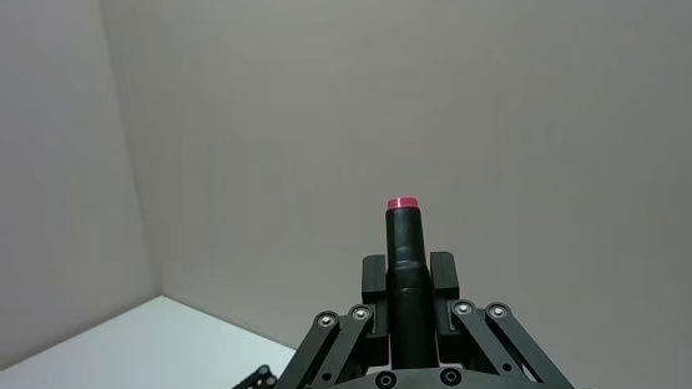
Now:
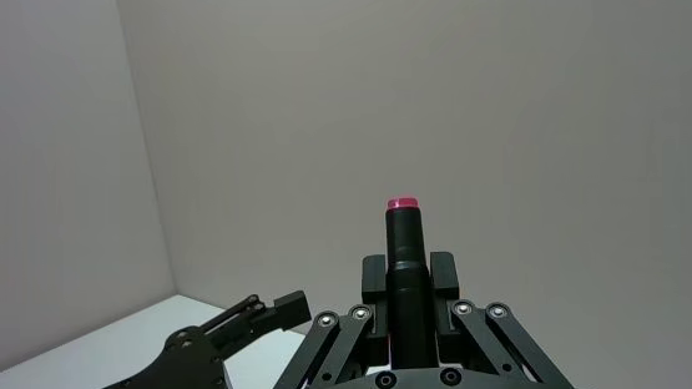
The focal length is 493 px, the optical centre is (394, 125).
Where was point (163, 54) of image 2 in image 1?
[149, 53]
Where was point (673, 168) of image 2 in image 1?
[681, 239]
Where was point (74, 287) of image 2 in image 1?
[54, 290]
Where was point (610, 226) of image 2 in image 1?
[613, 284]
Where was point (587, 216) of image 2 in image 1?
[591, 272]
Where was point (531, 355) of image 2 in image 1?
on the gripper
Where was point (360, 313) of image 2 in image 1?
on the gripper
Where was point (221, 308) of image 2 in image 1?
[207, 312]
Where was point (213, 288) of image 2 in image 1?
[198, 291]
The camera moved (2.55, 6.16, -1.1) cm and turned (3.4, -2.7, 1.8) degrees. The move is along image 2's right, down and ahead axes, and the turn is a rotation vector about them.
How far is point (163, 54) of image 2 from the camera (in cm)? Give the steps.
Match in image 1: (149, 53)
Lens distortion: small
With the camera's turn undone = (149, 53) rotated by (-3.4, 2.7, -1.8) degrees = (177, 91)
Disparity in y = 91 - 54 = 37 px
Pixels from centre = 91 - 125 = -34 px
Depth = (focal length · move down - pixels from centre · move ahead) / disparity = (493 · 6.16 - (-34) · (-1.1)) / 37 = (3036.88 - 37.4) / 37 = 2999.48 / 37 = 81.1 cm
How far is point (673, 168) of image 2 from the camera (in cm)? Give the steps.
Match in image 1: (681, 239)
Lens distortion: small
With the camera's turn undone = (681, 239) rotated by (-3.4, 2.7, -1.8) degrees = (722, 264)
Disparity in y = 264 - 168 = 96 px
Pixels from centre = 264 - 125 = 139 px
Depth = (focal length · move down - pixels from centre · move ahead) / disparity = (493 · 6.16 - 139 · (-1.1)) / 96 = (3036.88 - (-152.9)) / 96 = 3189.78 / 96 = 33.2 cm
